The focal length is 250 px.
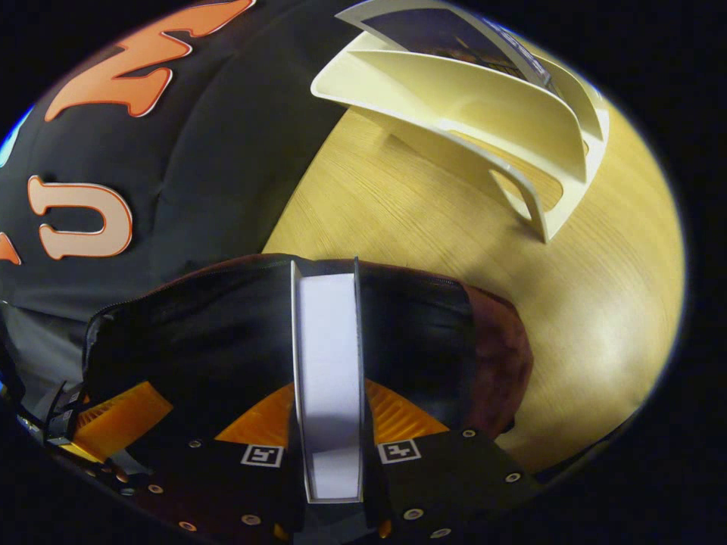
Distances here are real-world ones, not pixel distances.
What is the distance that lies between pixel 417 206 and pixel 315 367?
11.00 inches

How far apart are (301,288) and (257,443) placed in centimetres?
9.0

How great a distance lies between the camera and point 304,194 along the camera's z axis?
20.97 inches

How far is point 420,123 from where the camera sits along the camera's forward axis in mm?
138

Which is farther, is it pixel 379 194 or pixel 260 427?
pixel 379 194

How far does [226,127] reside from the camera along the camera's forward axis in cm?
31.3

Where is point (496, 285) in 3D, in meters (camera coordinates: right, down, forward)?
(0.146, 0.015, 0.235)

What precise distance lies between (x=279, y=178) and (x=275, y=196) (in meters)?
0.058

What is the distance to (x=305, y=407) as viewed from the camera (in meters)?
0.101

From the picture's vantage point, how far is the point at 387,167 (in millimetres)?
363

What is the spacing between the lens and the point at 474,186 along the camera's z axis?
0.847 ft

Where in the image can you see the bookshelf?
(477, 113)

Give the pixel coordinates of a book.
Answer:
[439,30]

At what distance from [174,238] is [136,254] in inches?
4.67

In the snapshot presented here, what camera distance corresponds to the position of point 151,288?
0.500 m

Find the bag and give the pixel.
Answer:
[283,328]

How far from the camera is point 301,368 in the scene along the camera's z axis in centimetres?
11.0

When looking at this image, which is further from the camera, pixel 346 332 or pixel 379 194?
pixel 379 194

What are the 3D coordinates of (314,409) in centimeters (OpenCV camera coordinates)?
(-2.1, 7.7, 10.1)
